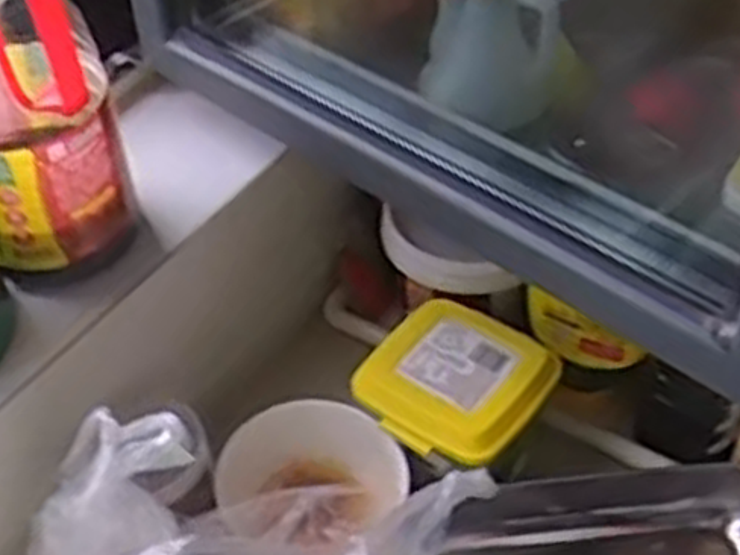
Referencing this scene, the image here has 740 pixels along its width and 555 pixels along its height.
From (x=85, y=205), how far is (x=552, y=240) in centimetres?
29.1

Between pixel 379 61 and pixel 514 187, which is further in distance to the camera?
pixel 379 61

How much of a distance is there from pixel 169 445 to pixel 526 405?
0.271 metres

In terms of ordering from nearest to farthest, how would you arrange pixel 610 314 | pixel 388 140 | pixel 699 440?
pixel 610 314, pixel 388 140, pixel 699 440

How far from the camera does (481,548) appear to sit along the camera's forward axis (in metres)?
0.776

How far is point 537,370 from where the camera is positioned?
0.761m

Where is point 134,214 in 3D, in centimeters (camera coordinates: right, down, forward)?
(-16.3, -4.3, 75.4)

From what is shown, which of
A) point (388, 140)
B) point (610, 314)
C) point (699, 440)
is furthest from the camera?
point (699, 440)

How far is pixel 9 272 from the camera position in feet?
2.379

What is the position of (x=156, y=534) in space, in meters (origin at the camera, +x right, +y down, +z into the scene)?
(-0.128, 0.154, 0.652)

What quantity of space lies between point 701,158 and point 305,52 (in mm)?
317

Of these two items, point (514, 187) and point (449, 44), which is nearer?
point (514, 187)

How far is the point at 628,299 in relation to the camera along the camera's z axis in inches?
24.29

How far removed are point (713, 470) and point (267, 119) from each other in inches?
15.49

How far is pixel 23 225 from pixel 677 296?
394 millimetres

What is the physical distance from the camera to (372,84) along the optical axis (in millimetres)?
759

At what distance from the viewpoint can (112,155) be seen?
70.0 centimetres

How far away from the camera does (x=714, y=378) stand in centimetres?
60.1

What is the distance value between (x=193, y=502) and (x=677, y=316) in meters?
0.338

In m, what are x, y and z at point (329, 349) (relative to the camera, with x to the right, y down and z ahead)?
(-0.034, 0.061, 0.926)

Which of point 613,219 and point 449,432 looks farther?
point 449,432

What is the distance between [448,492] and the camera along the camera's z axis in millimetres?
610

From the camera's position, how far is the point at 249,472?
2.661ft
